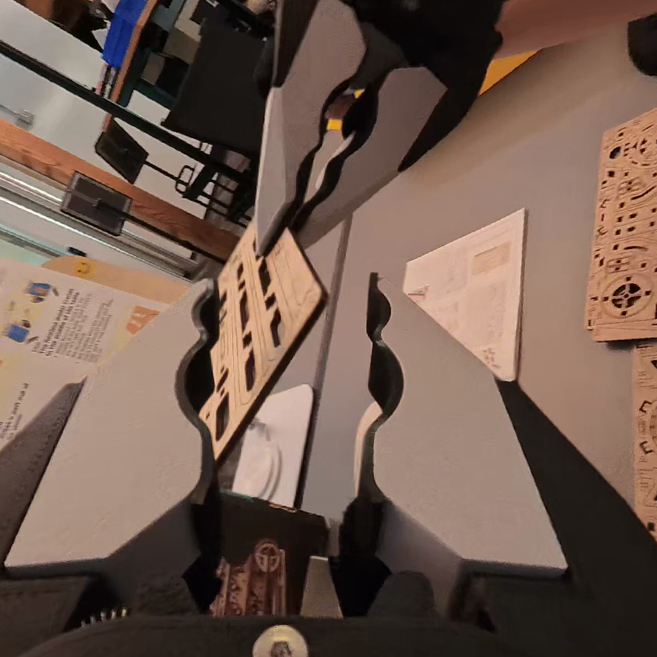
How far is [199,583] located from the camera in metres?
0.371

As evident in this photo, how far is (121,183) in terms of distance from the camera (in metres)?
2.979

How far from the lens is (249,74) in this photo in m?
1.166

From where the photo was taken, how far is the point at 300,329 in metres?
0.131

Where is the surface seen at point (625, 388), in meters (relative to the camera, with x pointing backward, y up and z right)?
(-0.295, -0.035, 0.173)

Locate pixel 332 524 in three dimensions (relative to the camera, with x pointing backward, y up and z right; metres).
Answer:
(-0.463, -0.189, 0.000)

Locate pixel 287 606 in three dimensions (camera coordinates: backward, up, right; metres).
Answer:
(-0.413, -0.241, -0.038)

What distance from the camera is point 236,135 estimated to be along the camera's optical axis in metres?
1.043

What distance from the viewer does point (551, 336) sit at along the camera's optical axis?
35.0 centimetres

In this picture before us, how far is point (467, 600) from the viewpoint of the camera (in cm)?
6.5

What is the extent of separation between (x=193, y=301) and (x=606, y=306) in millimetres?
289

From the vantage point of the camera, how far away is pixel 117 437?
79 millimetres

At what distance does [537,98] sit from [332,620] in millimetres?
516

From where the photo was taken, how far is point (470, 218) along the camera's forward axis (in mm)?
474
